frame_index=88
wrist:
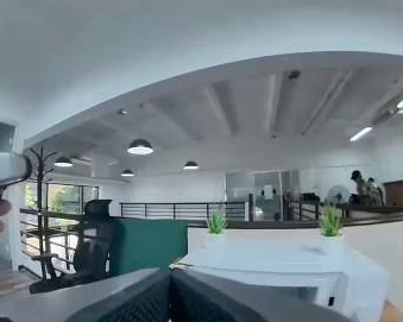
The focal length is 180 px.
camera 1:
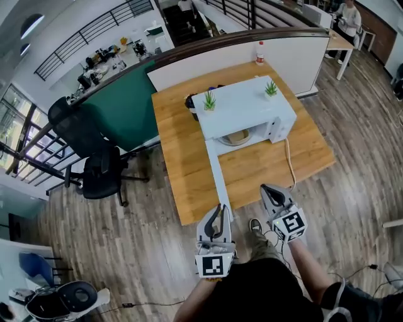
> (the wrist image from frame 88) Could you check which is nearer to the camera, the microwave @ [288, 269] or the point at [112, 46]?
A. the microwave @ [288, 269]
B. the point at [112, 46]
A. the microwave @ [288, 269]
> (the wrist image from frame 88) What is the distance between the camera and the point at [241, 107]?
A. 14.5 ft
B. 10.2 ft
A. 14.5 ft
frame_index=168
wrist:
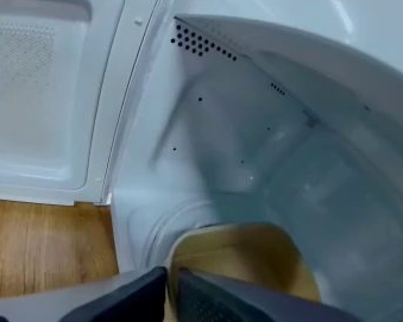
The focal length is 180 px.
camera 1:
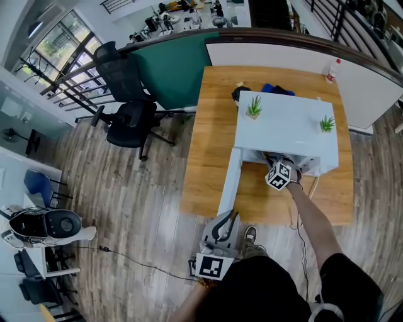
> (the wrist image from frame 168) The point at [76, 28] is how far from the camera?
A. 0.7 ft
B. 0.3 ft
B. 0.3 ft
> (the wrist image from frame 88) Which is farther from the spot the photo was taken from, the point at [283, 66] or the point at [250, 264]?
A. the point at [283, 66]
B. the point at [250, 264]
A. the point at [283, 66]
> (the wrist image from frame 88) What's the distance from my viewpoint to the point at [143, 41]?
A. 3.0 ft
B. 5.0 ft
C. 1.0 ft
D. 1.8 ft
B. 5.0 ft
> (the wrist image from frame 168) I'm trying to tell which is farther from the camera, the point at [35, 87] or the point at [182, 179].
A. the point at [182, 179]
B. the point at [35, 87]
A. the point at [182, 179]
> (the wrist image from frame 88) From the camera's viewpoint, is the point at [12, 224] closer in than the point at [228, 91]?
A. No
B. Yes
B. Yes
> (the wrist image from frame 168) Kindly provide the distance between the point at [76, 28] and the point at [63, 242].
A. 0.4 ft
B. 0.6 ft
B. 0.6 ft
